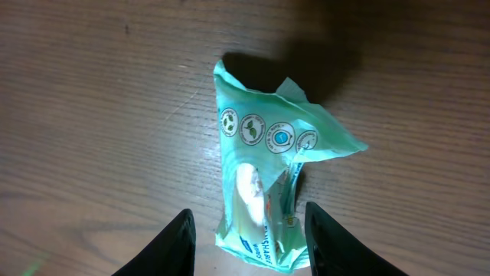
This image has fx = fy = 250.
Q1. how far till the fingertips are even with the mint-green packet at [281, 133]
Use cm.
A1. about 3 cm

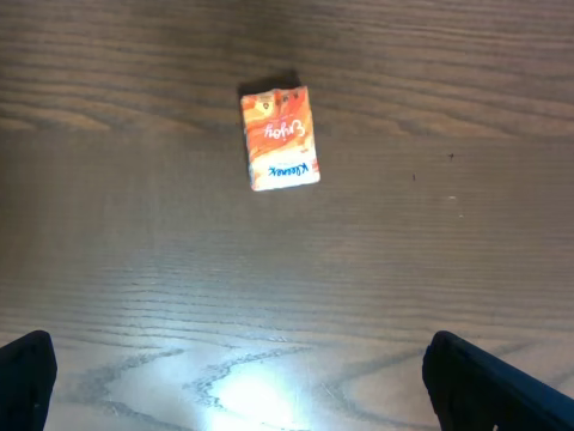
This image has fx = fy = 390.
Q2. how far till the fingertips are even with the orange packet
Use cm.
A2. about 23 cm

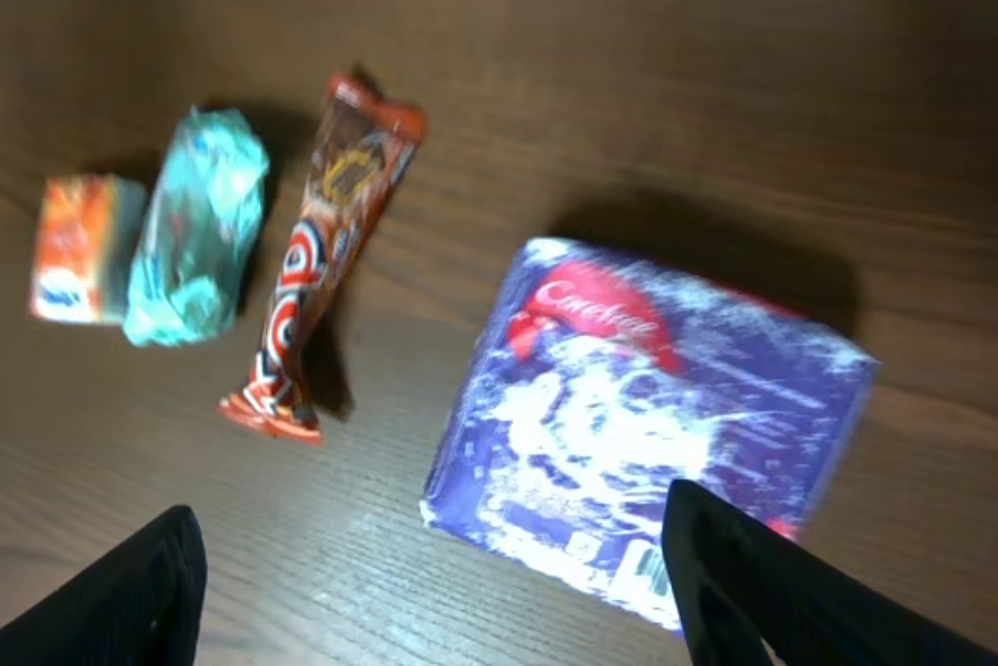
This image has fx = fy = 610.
Q3. how far till the fingertips are even with the teal wrapper
Use cm.
A3. about 21 cm

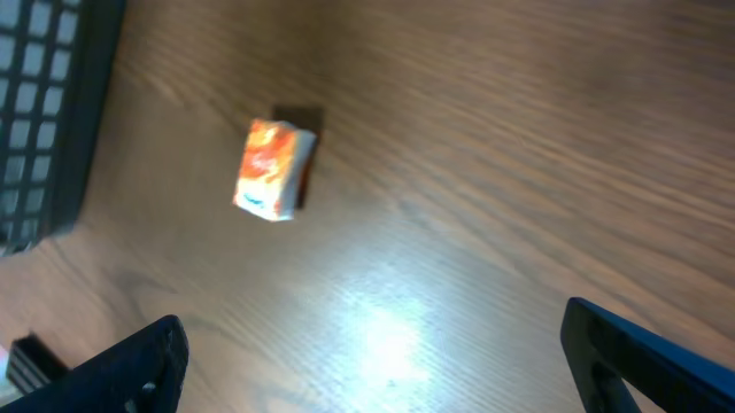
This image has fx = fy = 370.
Q4. how far till the fingertips are even with the orange packet
Use cm.
A4. about 21 cm

